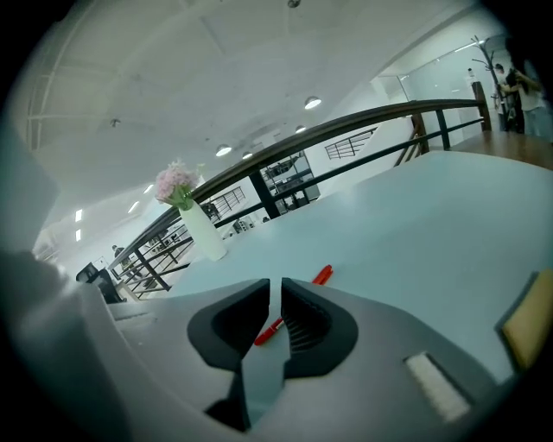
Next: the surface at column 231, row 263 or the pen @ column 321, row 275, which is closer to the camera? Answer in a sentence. For the surface at column 231, row 263 versus the pen @ column 321, row 275, closer to the camera is the pen @ column 321, row 275.
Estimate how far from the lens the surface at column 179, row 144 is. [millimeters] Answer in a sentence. Looking through the camera, the surface at column 179, row 144 is about 3180 millimeters away.
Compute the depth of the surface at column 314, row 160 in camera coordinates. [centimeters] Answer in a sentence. The distance from the camera to the surface at column 314, row 160 is 693 centimeters.
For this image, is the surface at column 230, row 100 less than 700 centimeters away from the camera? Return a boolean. True
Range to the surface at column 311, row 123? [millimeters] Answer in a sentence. Measured from the camera, the surface at column 311, row 123 is 5412 millimeters away.
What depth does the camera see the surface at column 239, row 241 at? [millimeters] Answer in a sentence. Looking through the camera, the surface at column 239, row 241 is about 454 millimeters away.
